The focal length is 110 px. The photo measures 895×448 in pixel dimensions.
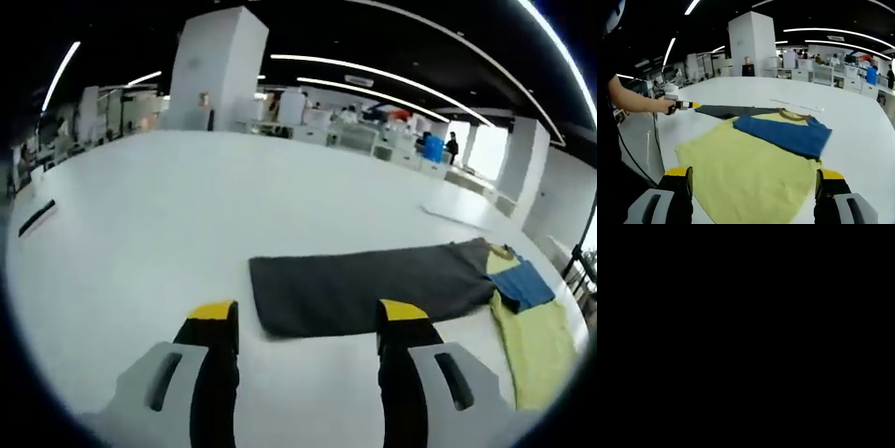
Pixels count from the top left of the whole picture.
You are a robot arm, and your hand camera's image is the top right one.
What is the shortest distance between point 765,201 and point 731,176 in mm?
91

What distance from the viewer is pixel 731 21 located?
270.1 centimetres

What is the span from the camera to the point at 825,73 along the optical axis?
1.685 metres

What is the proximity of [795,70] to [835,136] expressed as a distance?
7.453 ft

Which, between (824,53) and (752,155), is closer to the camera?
(752,155)

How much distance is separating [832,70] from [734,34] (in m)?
2.854

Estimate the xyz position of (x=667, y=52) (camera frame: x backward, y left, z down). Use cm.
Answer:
(-368.0, 360.3, -270.3)

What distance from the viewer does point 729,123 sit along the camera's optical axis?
415 mm

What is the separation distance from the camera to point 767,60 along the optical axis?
3011 mm

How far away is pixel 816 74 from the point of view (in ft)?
6.058

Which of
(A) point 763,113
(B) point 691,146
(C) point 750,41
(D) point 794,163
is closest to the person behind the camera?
(D) point 794,163

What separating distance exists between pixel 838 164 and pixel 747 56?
317.6 cm

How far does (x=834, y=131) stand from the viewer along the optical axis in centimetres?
28.5

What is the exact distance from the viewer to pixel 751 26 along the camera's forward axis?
7.851ft

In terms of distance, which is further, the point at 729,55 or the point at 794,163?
the point at 729,55

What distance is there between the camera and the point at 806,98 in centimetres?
57.5

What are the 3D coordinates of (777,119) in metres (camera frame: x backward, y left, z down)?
(-0.399, -0.112, 0.026)
